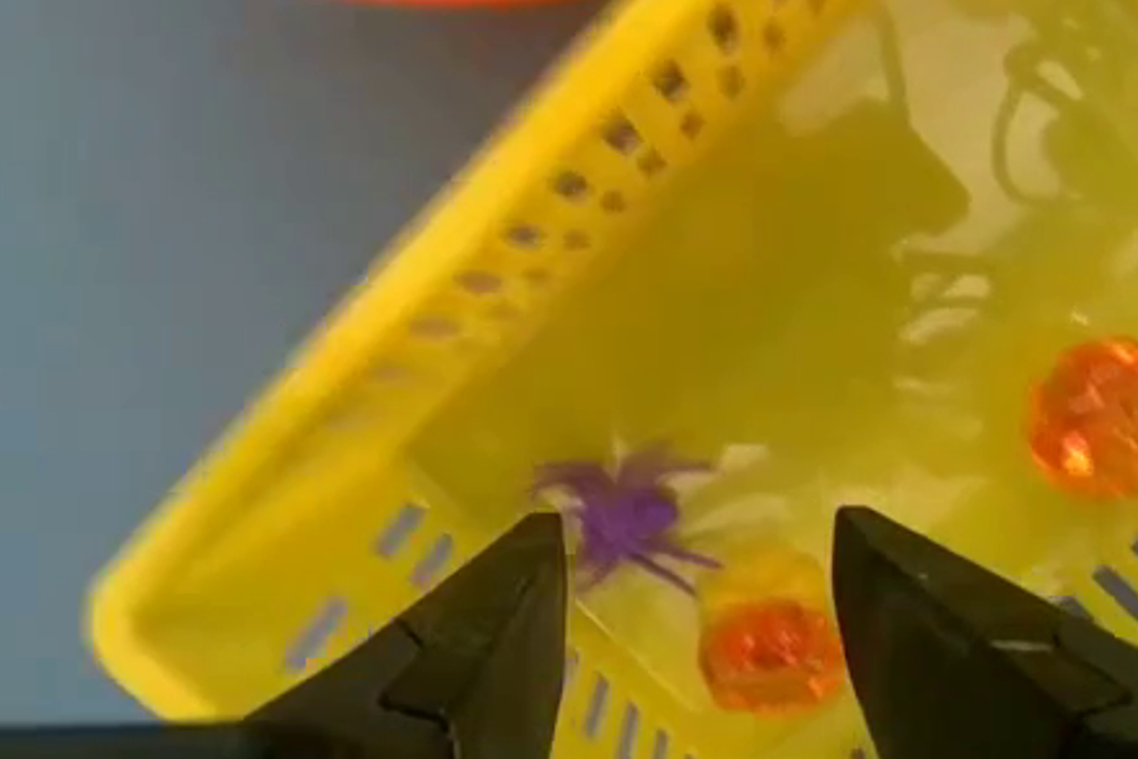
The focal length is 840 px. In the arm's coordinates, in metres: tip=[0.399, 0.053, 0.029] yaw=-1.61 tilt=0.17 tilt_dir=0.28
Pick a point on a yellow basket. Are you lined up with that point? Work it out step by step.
Yellow basket: at (436, 514)
Where the gripper would land: (685, 502)
Gap right in the image ≈ -0.040 m
Gap up in the image ≈ -0.003 m
Image right, in the arm's axes = (cos(yaw), sin(yaw)) = (cos(-1.61), sin(-1.61)) = (-0.039, -0.999)
Image up, in the arm's axes = (-sin(yaw), cos(yaw)) = (0.999, -0.039)
Move = gap right × image right + gap up × image up = -0.040 × (-0.039, -0.999) + (-0.003) × (0.999, -0.039) = (-0.001, 0.040) m
Target = tip + move = (0.399, 0.053) + (-0.001, 0.040) = (0.398, 0.093) m
Length of the move = √((-0.001)² + 0.040²) = 0.040 m
Lined up (within 0.02 m)? 0.040 ≥ 0.02, so no
